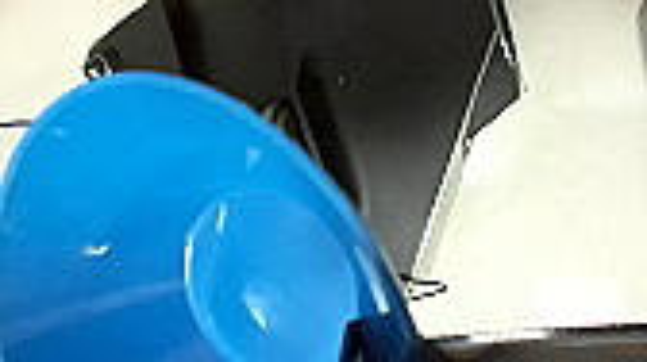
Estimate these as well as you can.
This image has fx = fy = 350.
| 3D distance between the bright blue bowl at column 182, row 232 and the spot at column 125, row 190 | 37 mm |
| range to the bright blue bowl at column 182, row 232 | 192 mm |
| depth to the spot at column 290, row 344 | 176 mm |
